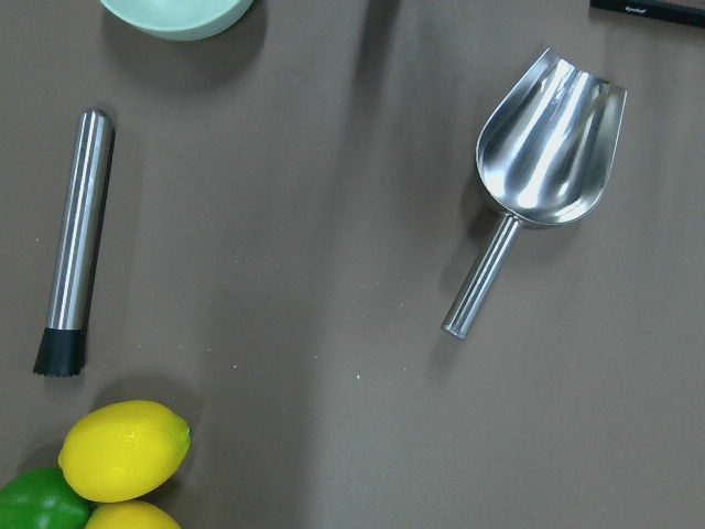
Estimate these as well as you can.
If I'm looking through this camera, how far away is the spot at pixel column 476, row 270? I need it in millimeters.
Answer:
Approx. 352 mm
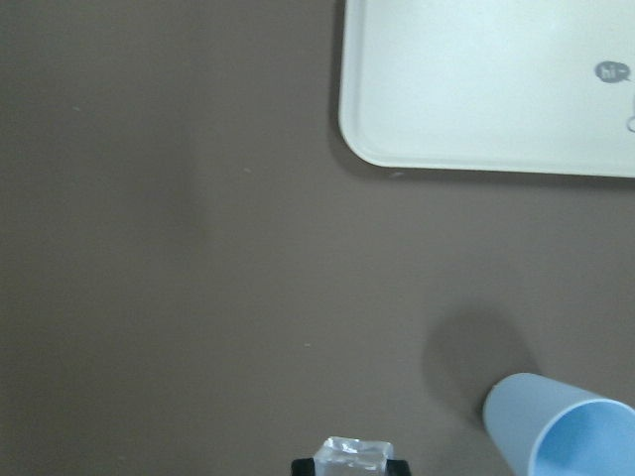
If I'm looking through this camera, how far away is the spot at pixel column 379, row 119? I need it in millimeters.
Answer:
Approx. 321 mm
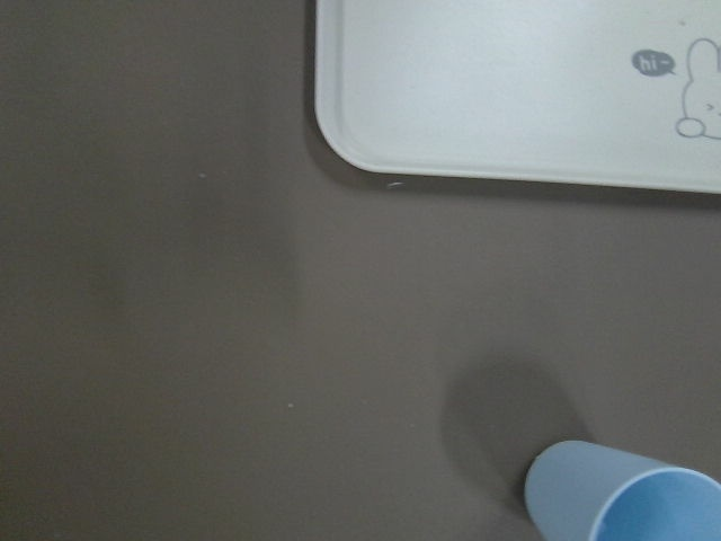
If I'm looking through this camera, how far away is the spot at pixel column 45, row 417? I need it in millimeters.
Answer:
Approx. 264 mm
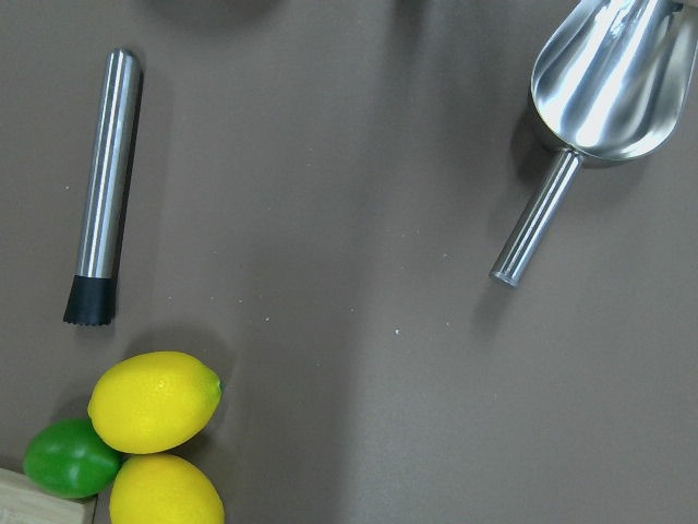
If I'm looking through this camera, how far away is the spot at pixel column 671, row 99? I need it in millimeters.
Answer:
Approx. 324 mm
